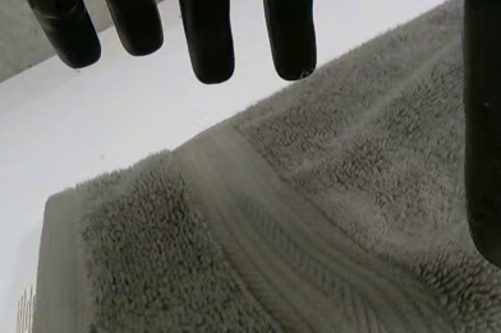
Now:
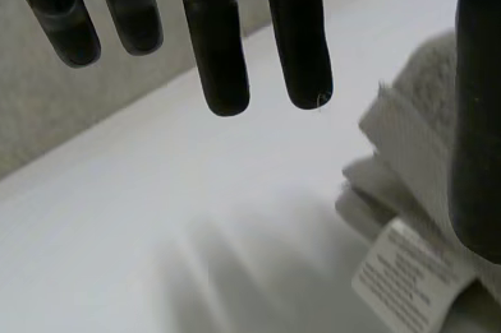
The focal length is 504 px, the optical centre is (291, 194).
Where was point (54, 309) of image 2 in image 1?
[28, 242]
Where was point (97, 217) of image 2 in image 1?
[58, 155]
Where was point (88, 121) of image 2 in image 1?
[19, 64]
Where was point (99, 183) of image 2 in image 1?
[50, 123]
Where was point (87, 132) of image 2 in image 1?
[18, 75]
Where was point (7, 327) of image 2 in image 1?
out of view
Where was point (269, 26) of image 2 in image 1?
out of view
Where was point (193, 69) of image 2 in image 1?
hidden
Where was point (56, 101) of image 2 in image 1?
out of view
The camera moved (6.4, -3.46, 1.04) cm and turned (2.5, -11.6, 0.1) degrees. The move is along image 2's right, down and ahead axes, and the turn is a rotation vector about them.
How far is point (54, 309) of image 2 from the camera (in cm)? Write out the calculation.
Same point in image 1: (28, 242)
Lens distortion: small
Corrected for the turn = (28, 242) rotated by (-2.5, 11.6, -0.1) degrees = (146, 260)
Parallax in x = 146 - 54 = 92 px
Pixels from centre = 146 - 291 = -145 px
Depth = (focal length × move right - pixels from centre × move ahead) / parallax = (504 × 6.4 - (-145) × 1.04) / 92 = (3225.6 - (-150.8)) / 92 = 3376.4 / 92 = 36.7 cm
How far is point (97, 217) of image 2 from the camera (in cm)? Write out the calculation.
Same point in image 1: (58, 155)
Lens distortion: small
Corrected for the turn = (58, 155) rotated by (-2.5, 11.6, -0.1) degrees = (173, 179)
Parallax in x = 173 - 97 = 76 px
Pixels from centre = 173 - 291 = -118 px
Depth = (focal length × move right - pixels from centre × move ahead) / parallax = (504 × 6.4 - (-118) × 1.04) / 76 = (3225.6 - (-122.72)) / 76 = 3348.32 / 76 = 44.1 cm
